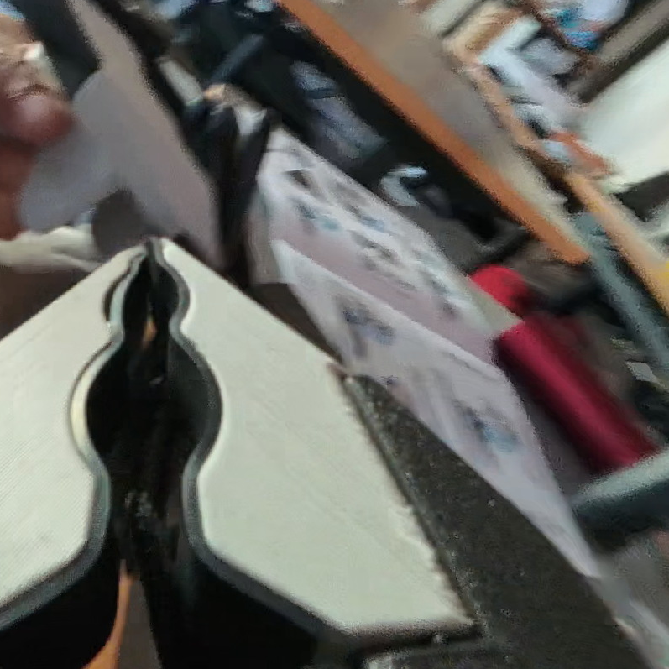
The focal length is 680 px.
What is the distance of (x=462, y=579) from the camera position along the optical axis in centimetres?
7.5

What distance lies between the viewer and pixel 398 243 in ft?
2.410

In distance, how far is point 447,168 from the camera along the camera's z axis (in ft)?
4.050

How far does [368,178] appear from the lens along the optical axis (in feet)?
4.204
